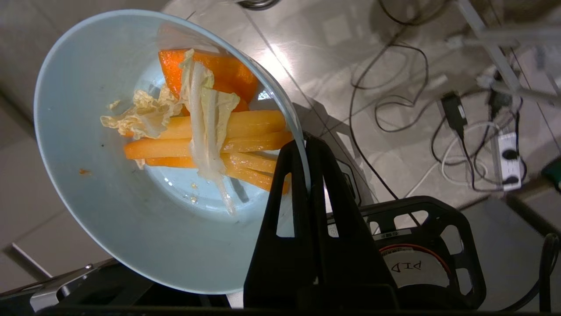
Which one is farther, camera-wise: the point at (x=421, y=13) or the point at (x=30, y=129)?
The point at (x=30, y=129)
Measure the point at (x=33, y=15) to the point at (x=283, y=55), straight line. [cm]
~90.7 cm
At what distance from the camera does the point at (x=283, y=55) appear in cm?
~95.1 cm
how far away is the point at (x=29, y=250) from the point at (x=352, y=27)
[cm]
~127.5 cm
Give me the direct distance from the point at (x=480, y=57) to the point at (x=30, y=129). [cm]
~167.7 cm
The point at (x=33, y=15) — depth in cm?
~99.7 cm
